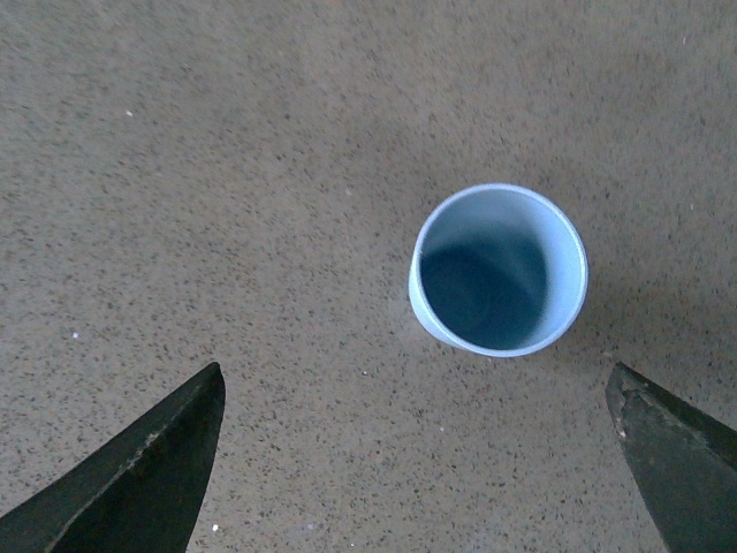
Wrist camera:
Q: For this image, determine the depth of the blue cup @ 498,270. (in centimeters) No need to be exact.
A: The blue cup @ 498,270 sits about 29 cm away.
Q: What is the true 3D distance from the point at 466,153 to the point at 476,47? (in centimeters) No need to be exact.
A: Around 9 cm.
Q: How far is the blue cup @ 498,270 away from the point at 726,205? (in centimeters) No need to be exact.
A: I'd say 19 cm.
